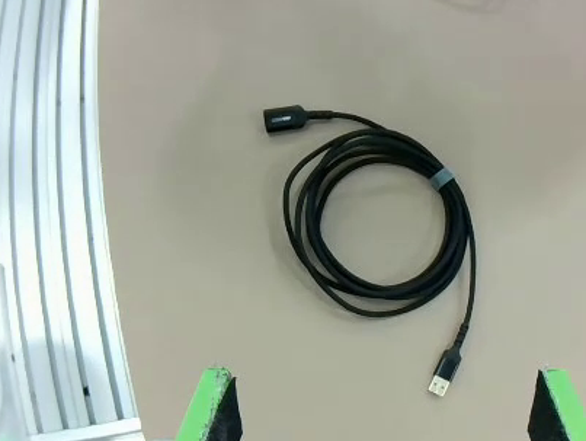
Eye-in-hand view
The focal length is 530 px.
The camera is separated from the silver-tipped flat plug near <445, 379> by 36.3 cm.
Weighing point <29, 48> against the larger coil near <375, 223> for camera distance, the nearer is the larger coil near <375, 223>.
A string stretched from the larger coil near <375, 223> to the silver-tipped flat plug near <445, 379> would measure 12.9 cm.
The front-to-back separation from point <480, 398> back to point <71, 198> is 17.0 cm.
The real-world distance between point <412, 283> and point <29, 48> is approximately 53.9 cm.
